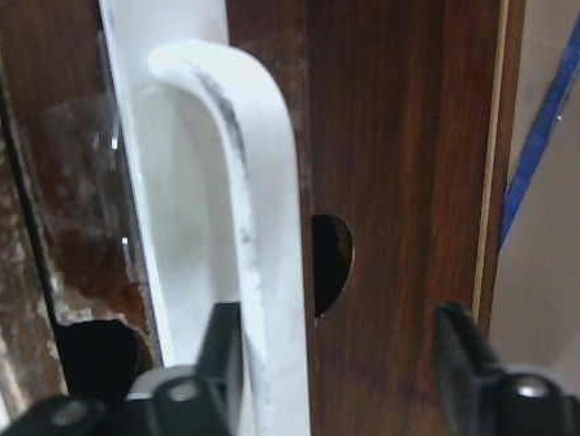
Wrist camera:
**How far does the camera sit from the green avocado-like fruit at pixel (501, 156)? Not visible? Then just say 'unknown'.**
unknown

